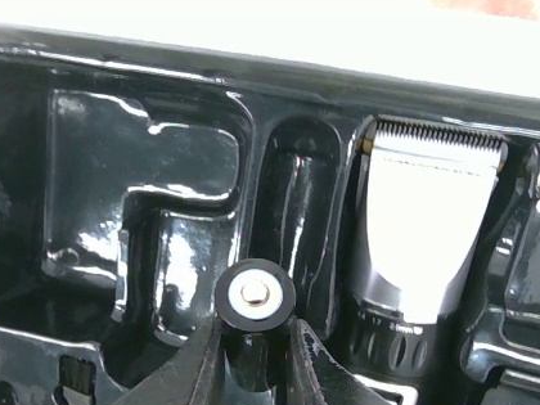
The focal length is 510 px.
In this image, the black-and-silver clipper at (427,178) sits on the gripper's right.
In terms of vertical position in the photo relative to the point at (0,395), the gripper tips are further up.
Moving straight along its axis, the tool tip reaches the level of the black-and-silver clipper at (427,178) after 0.040 m.
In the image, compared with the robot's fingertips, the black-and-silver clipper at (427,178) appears higher.
